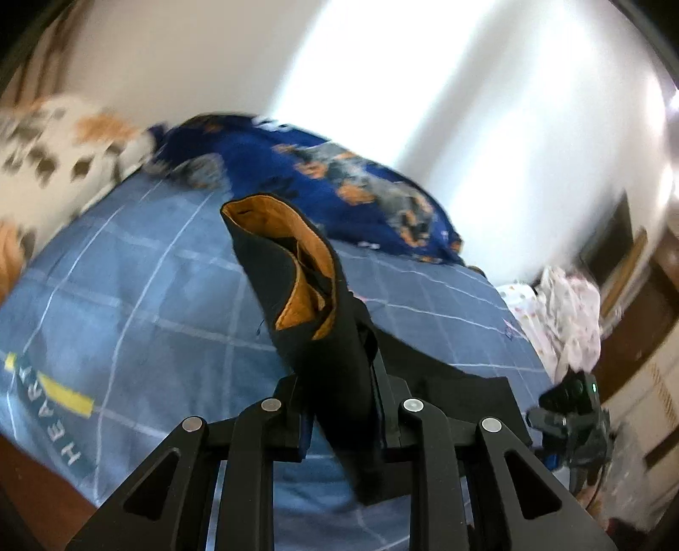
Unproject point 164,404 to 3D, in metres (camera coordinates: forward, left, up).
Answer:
(0.179, 0.161, -0.108)

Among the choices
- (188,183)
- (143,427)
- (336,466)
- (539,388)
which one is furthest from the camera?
(539,388)

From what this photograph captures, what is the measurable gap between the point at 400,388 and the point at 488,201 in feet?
3.035

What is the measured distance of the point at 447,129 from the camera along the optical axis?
60.4 cm

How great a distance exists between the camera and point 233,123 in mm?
468

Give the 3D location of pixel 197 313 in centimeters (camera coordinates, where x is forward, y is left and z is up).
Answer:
(27.1, 16.8, -3.1)

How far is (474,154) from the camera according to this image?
0.661 meters

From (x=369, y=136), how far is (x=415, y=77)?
0.706 ft

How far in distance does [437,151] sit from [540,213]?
24.03 inches

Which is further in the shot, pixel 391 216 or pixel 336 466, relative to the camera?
pixel 391 216

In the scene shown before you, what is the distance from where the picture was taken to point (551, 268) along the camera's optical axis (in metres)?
1.067

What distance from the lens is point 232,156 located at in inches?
16.80

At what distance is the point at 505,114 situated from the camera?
1.859 ft

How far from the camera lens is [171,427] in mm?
168

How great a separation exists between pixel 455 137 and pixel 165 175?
760mm

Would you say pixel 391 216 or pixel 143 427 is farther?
pixel 391 216

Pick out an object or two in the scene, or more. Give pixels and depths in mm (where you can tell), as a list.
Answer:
- blue checked bed cover (127, 288): 237 mm
- dark blue dog-print blanket (323, 186): 497 mm
- floral pillow (46, 144)
- black pants (330, 352)

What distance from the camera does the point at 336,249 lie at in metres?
0.517
